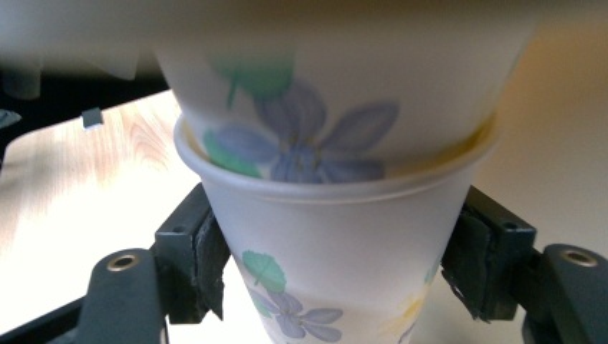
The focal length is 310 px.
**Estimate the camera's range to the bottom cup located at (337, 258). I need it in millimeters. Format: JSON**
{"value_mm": 58}

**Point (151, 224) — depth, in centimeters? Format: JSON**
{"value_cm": 23.6}

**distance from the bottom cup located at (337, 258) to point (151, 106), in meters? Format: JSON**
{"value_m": 0.400}

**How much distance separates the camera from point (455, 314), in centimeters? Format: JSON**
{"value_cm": 16.0}

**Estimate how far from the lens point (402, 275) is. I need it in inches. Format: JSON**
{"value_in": 2.5}

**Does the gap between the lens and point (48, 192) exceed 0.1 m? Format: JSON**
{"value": true}

